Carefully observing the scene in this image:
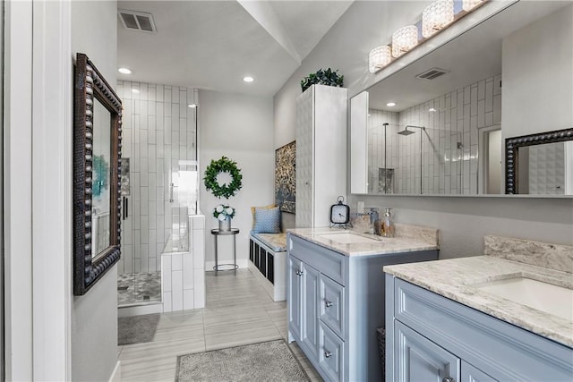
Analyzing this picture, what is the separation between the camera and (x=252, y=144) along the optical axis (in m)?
4.77

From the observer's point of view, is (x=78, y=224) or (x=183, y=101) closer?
(x=78, y=224)

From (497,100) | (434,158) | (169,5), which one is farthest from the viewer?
(169,5)

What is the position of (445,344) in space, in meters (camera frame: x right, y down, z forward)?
(0.51, 0.49, 0.92)

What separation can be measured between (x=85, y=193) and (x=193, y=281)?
2.15 meters

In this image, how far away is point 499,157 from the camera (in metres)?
1.33

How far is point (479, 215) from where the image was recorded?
4.76 feet

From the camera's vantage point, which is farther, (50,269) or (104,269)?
(104,269)

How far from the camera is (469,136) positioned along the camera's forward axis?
4.77 ft

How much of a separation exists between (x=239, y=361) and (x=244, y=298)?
1250mm

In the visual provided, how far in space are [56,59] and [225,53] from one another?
8.29 ft

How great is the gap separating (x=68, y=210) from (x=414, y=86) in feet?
6.30

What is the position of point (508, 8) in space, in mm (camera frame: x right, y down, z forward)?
(978, -806, 1277)

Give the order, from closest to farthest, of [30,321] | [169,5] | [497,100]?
[30,321] < [497,100] < [169,5]

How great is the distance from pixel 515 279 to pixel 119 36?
3600 mm

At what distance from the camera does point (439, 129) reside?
1644mm

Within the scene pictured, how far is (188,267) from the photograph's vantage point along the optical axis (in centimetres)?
305

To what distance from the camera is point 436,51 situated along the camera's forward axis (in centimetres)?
166

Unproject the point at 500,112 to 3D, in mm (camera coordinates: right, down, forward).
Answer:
(966, -356, 1309)

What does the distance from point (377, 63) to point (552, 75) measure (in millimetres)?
1133

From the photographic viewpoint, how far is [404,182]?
1933 millimetres

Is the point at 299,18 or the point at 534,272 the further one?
the point at 299,18

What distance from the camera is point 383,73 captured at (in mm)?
2113
